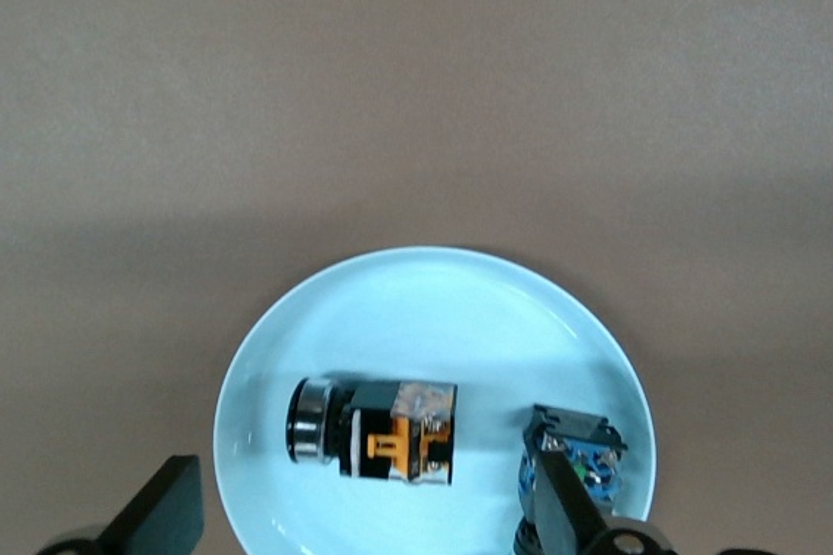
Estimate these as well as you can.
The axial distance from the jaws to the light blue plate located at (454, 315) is 3.1 in.
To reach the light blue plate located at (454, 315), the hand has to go right.
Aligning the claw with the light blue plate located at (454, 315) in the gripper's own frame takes 1.2 in right and 1.1 in up.
